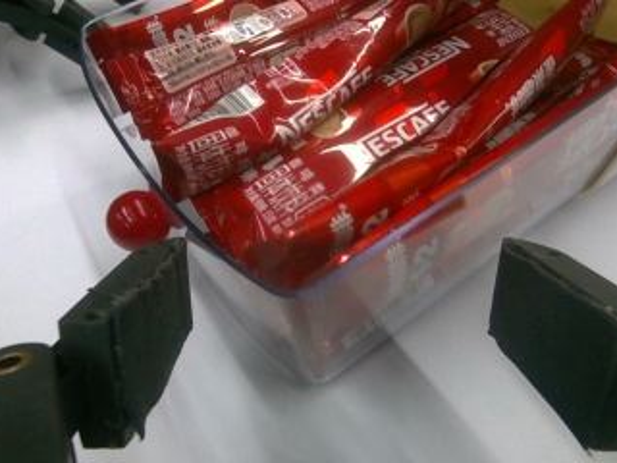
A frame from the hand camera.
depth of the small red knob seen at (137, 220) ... 11.0 centimeters
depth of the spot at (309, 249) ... 8.2 centimeters
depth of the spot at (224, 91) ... 13.1 centimeters
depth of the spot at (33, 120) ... 19.2 centimeters
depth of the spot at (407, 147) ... 11.9 centimeters
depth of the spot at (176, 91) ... 12.7 centimeters
